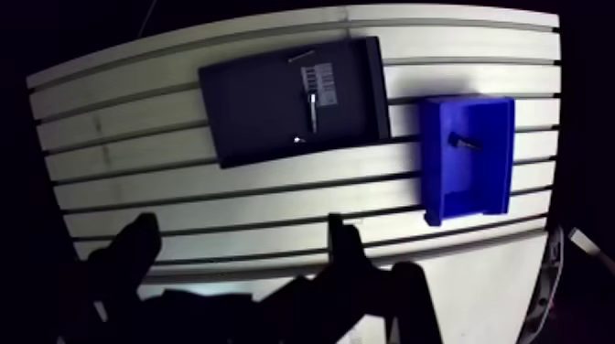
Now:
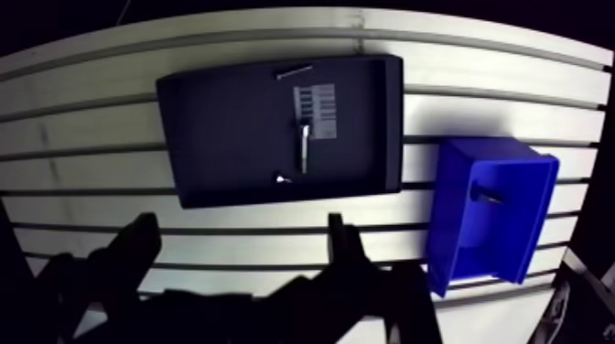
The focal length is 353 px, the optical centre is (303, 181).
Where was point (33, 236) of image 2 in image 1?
[81, 220]
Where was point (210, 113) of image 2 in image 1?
[239, 93]
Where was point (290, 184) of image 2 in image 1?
[305, 143]
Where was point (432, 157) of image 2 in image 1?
[414, 115]
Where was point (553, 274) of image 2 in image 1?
[544, 218]
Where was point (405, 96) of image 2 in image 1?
[385, 68]
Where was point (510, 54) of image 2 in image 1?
[466, 27]
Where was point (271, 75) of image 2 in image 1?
[284, 60]
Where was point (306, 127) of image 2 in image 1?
[313, 95]
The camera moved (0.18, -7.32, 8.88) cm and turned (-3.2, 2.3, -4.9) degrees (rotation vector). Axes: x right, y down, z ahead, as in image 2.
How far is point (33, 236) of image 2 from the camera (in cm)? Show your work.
In image 1: (81, 220)
Lens distortion: too large to triangulate
Depth by eye ≈ 37.3 cm
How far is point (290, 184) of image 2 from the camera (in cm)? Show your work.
In image 1: (305, 143)
Lens distortion: small
Without the rotation = (305, 143) rotated by (3.2, -2.3, 4.9) degrees = (295, 123)
Disparity in y = 123 − 184 = -61 px
Pixels from centre = 123 − 181 = -58 px
Depth = (focal length × move down − pixels from centre × move ahead) ÷ disparity = (353 × (-7.32) − (-58) × 8.88) ÷ (-61) = (-2583.96 − (-515.04)) ÷ (-61) = -2068.92 ÷ (-61) = 33.9 cm
